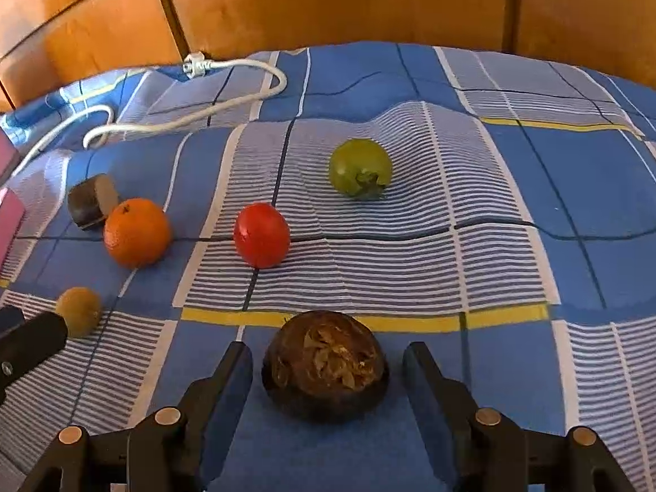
### Determine which object is narrower in real life: the dark rough fruit at 326,364 or the red tomato at 260,230.
[1] the dark rough fruit [2] the red tomato
2

### Please say whether the red tomato at 260,230 appears left or right of the green tomato at 360,168 in the photo.
[1] right [2] left
2

### With respect to the picture, does the dark rough fruit at 326,364 head down or up to reach the green tomato at 360,168?
[1] down [2] up
2

### Is the green tomato at 360,168 too wide to fit between gripper fingers opened all the way to 3 inches?
[1] No [2] Yes
1

### Regarding the picture, is the dark rough fruit at 326,364 down or up from the red tomato at 260,230?
[1] up [2] down
2

### So to get the green tomato at 360,168 to the dark rough fruit at 326,364, are we moving it closer to the camera or farther from the camera?
[1] closer [2] farther
1

